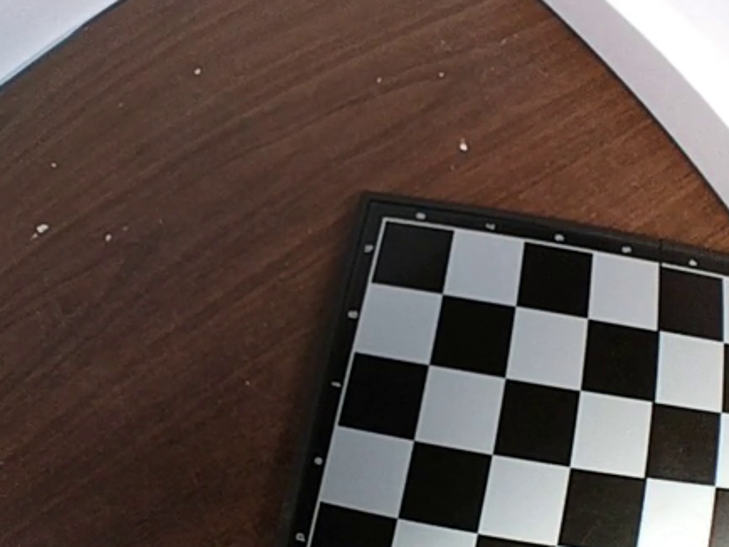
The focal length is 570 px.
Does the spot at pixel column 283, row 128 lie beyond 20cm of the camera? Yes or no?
Yes.
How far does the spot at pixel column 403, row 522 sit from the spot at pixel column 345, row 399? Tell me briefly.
~5.5cm
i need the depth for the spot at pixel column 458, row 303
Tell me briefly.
23.7cm.
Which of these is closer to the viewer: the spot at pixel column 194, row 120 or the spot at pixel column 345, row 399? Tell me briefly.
The spot at pixel column 345, row 399 is nearer the lens.
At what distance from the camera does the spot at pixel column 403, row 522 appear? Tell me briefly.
The camera is 20.3cm from the spot at pixel column 403, row 522.
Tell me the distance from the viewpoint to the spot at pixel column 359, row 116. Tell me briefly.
30.7cm, roughly.
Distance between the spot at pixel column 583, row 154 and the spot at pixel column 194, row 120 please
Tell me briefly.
approx 22.3cm
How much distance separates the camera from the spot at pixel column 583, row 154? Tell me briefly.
Its depth is about 27.9cm.
